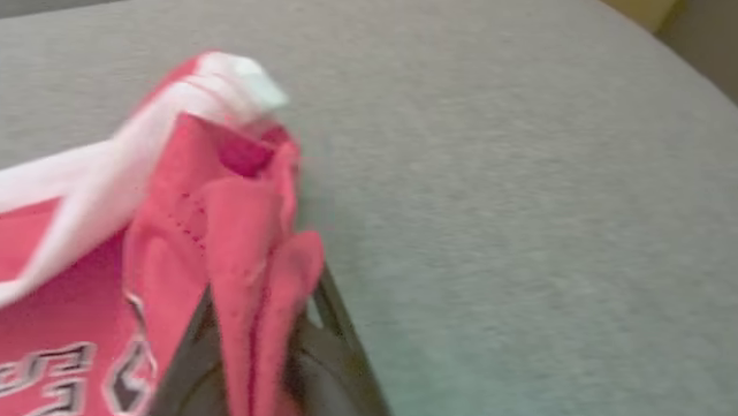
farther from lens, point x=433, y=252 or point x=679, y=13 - point x=679, y=13
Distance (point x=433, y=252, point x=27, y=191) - 12 centimetres
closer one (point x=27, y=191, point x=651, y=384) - point x=27, y=191
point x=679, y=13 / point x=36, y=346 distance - 60 centimetres
